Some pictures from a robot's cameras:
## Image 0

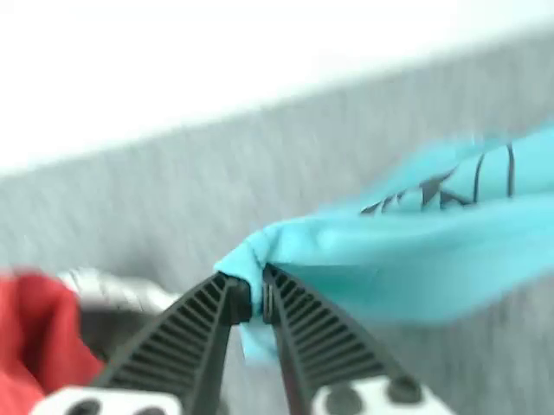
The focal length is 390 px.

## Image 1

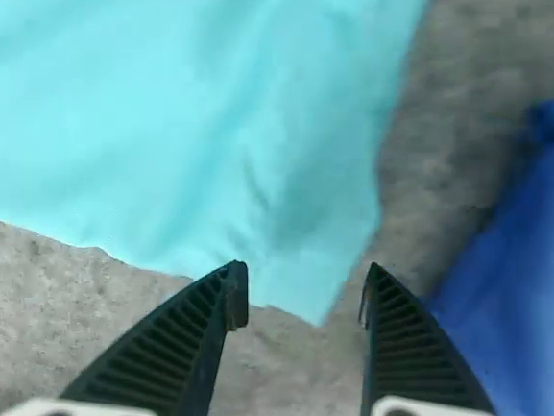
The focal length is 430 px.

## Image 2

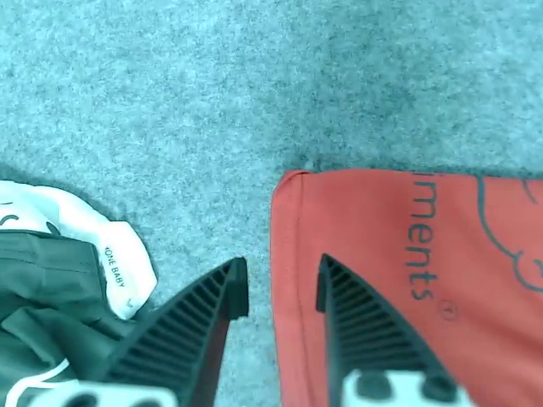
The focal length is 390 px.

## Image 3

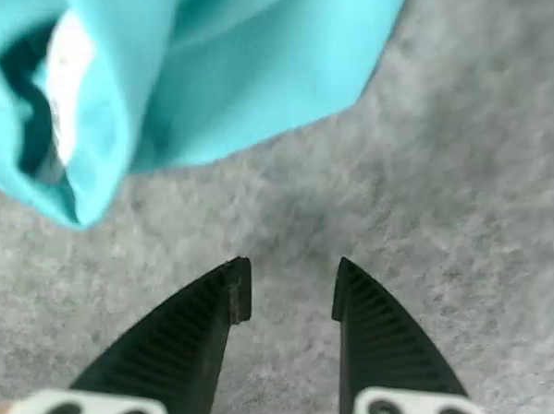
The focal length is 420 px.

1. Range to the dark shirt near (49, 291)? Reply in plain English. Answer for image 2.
The distance from the camera to the dark shirt near (49, 291) is 20.8 centimeters.
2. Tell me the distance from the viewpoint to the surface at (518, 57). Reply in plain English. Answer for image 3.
The surface at (518, 57) appears at a camera distance of 11.2 centimeters.
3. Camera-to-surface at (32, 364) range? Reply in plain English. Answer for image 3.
The estimated depth of the surface at (32, 364) from the camera is 13.8 centimeters.
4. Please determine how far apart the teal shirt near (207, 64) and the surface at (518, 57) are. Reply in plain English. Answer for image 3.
The distance of the teal shirt near (207, 64) from the surface at (518, 57) is about 8.3 centimeters.
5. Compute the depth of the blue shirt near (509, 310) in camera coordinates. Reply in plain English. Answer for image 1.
From where the picture was taken, the blue shirt near (509, 310) is about 15.2 centimeters away.
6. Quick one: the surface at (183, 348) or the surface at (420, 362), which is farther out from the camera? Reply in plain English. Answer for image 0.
Seen from the camera, of the surface at (420, 362) and the surface at (183, 348) the further one is the surface at (420, 362).
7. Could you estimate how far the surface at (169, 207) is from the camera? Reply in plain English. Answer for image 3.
The distance between the lens and the surface at (169, 207) is 12.2 centimeters.
